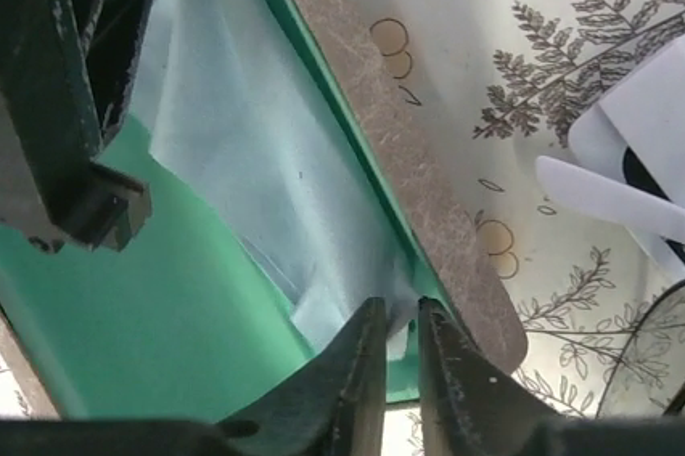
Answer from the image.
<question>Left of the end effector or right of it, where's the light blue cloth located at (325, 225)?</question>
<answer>Pretty sure it's left.</answer>
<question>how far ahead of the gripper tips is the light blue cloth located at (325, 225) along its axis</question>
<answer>1.7cm or so.</answer>
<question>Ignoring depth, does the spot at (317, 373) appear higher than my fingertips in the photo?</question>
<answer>No.</answer>
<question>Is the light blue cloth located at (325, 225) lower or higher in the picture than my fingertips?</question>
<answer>The light blue cloth located at (325, 225) is higher in the picture.</answer>
